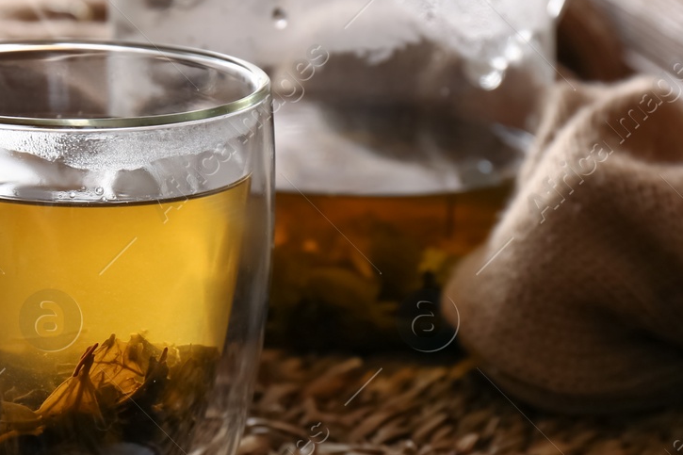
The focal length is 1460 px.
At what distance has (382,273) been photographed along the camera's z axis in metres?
0.64

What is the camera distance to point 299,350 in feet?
2.17

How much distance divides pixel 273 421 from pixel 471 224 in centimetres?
13

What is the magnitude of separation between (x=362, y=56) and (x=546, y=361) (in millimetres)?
157

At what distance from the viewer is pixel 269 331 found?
661 mm

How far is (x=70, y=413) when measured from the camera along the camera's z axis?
447 millimetres

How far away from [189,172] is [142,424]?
0.08m

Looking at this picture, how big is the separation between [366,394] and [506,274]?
0.26 ft

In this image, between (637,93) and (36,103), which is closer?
(36,103)

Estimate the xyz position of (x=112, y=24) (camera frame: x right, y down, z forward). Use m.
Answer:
(-0.11, -0.10, 0.69)

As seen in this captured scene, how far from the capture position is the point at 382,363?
0.66 m

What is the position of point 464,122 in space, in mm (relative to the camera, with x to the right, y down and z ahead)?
(57, -48, 678)

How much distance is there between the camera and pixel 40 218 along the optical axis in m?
0.43

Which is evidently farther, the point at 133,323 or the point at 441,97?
the point at 441,97

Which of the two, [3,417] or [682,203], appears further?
[682,203]

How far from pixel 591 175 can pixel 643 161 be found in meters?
0.05

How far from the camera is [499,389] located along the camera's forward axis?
2.08ft

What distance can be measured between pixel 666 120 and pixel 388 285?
0.16 metres

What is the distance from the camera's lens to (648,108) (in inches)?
26.6

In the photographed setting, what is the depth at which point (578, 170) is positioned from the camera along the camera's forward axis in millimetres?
616

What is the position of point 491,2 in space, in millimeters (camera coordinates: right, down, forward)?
(69, -103, 672)
